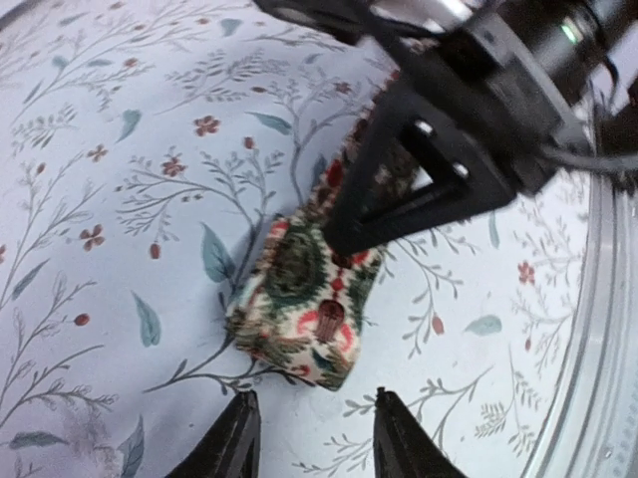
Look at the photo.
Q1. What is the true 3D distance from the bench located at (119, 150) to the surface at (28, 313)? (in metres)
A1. 0.103 m

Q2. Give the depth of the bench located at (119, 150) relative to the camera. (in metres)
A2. 0.171 m

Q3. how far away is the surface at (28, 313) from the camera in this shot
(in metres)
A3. 0.121 m

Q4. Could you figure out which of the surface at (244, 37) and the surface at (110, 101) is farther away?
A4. the surface at (244, 37)

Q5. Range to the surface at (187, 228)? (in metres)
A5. 0.161 m

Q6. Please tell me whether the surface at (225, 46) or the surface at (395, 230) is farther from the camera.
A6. the surface at (225, 46)

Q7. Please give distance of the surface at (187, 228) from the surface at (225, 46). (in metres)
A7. 0.159 m

